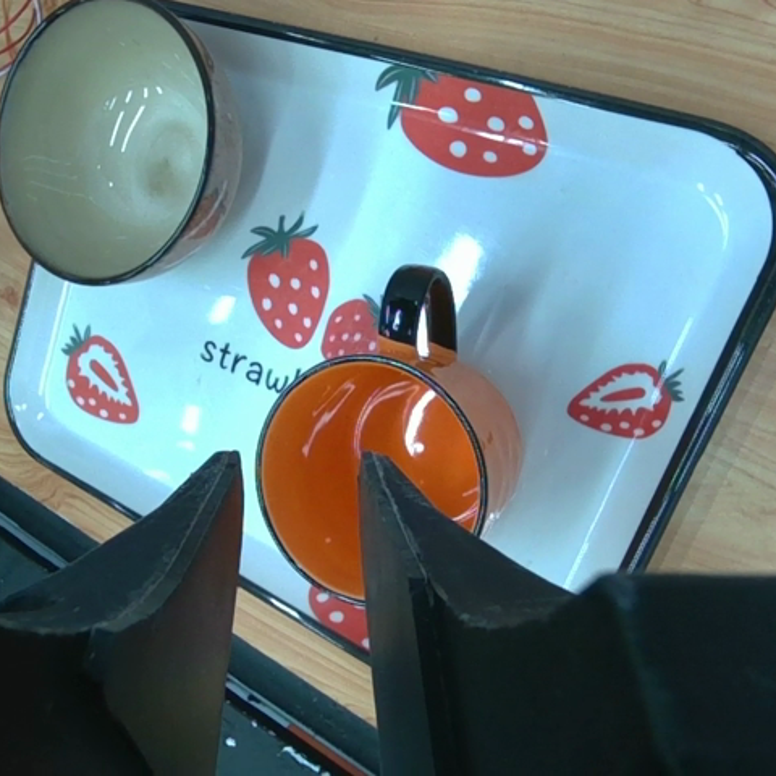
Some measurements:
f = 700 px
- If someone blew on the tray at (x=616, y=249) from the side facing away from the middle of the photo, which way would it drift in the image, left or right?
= left
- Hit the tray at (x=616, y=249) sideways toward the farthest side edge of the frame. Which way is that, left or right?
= left
